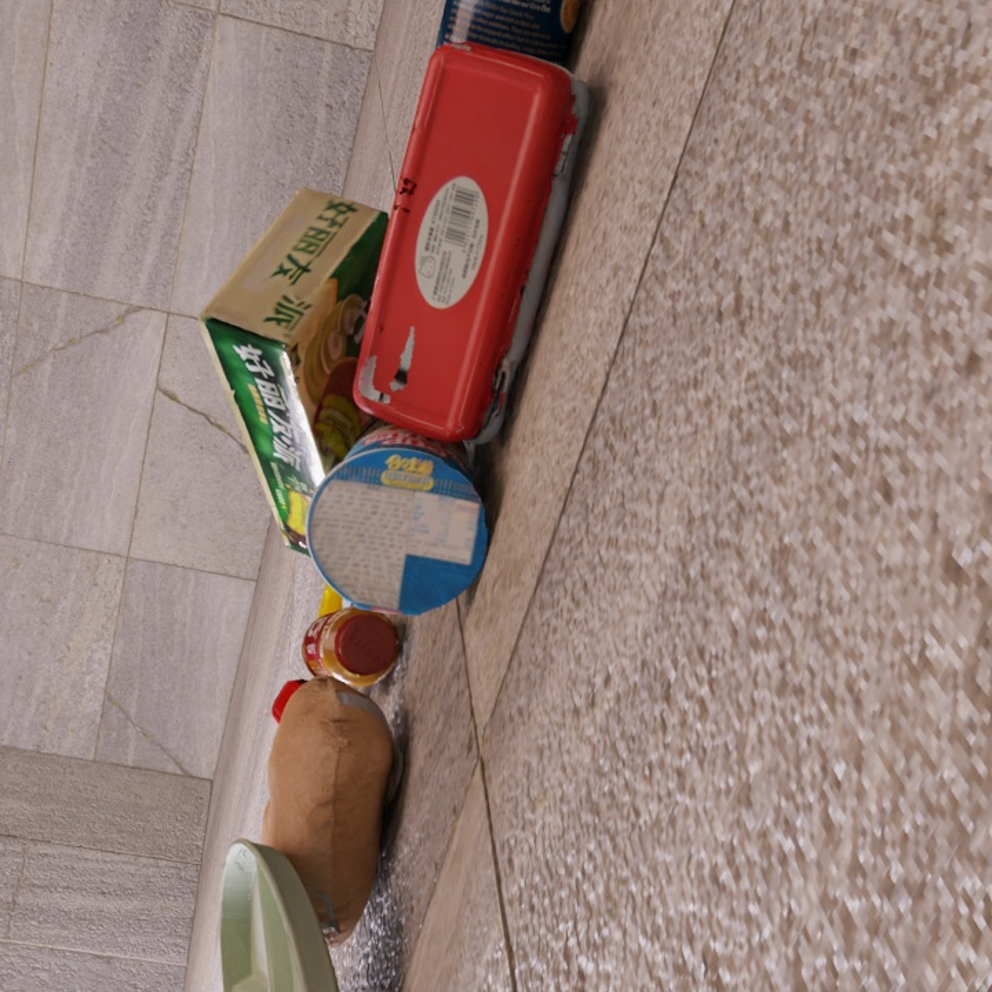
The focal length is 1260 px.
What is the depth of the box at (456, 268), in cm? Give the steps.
Endpoints: (520, 53), (423, 436)
True size: about 20.9 cm
Size in the image = sqrt((520 - 423)^2 + (436 - 53)^2) = 395 px
Depth = focal length * true size / size in the image = 1260 * 20.9 / 395 = 66.7 cm
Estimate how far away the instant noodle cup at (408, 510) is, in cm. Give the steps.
Endpoints: (392, 425), (392, 614)
True size: about 10.7 cm
Size in the image = 614 - 425 = 189 px
Depth = focal length * true size / size in the image = 1260 * 10.7 / 189 = 71.3 cm
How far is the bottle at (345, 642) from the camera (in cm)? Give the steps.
Endpoints: (301, 648), (401, 647)
True size: about 7.3 cm
Size in the image = sqrt((401 - 301)^2 + (648 - 647)^2) = 100 px
Depth = focal length * true size / size in the image = 1260 * 7.3 / 100 = 92.0 cm
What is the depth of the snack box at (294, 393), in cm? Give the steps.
Endpoints: (329, 193), (289, 546)
True size: about 22.2 cm
Size in the image = sqrt((329 - 289)^2 + (546 - 193)^2) = 355 px
Depth = focal length * true size / size in the image = 1260 * 22.2 / 355 = 78.8 cm
